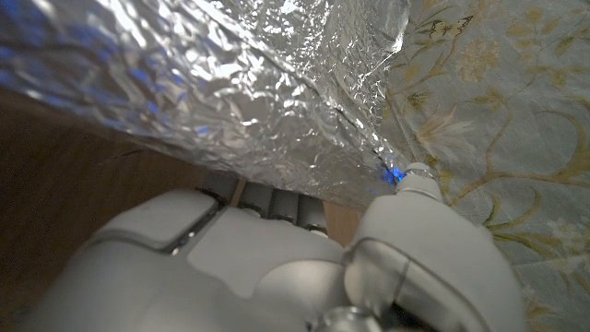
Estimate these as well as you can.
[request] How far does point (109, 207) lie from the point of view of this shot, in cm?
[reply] 14.2 centimetres, roughly.
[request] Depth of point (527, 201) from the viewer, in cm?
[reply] Roughly 32.0 centimetres.
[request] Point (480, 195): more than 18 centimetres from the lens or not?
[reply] yes
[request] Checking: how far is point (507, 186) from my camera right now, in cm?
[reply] Depth: 34.0 centimetres.
